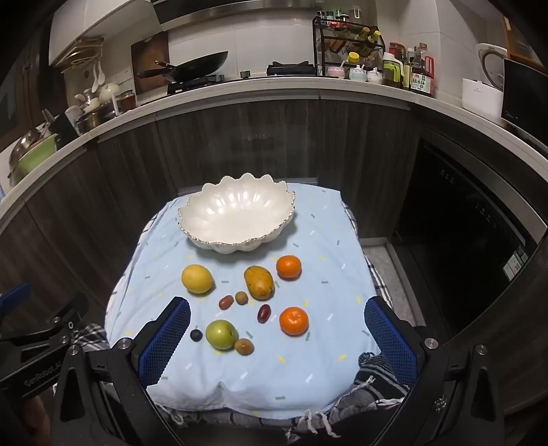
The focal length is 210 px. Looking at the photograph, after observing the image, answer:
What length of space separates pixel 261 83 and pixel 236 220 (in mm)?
440

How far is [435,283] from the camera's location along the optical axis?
60.5 centimetres

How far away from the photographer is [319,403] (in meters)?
0.228

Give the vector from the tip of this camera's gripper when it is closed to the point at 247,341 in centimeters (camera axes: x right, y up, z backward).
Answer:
(-4.5, -12.3, -16.2)

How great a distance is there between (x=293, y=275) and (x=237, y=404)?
249 mm

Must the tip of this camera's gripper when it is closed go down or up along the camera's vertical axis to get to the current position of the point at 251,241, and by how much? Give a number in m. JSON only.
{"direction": "up", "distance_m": 0.027}

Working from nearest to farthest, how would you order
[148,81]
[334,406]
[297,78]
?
[334,406] < [297,78] < [148,81]

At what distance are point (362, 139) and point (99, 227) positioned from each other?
117.4 centimetres

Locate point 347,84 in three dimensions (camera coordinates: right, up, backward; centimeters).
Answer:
(22.6, 48.8, -52.4)

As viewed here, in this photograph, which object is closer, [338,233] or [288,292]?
[288,292]

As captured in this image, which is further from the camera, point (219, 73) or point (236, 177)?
point (219, 73)

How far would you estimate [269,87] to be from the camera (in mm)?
543

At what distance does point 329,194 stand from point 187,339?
20.18 inches

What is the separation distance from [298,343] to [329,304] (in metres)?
0.090

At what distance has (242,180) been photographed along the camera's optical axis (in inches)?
23.25

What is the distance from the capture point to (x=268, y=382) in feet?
0.830

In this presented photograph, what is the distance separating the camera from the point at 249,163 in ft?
2.470

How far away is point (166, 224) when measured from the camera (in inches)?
21.59

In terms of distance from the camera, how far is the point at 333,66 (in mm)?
721

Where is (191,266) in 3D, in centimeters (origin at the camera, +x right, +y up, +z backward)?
(-16.0, -5.6, -37.1)

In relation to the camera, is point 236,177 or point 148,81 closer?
point 236,177

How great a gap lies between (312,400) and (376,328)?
0.770 ft

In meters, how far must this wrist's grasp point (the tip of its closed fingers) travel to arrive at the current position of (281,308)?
0.241

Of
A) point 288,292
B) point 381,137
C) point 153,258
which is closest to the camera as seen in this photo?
point 288,292

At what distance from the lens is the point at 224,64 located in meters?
0.876

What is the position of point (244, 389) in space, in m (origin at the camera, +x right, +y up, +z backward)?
(-0.048, -0.221, -0.244)

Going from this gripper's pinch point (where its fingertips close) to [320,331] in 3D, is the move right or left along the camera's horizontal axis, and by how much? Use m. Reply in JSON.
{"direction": "right", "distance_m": 0.069}
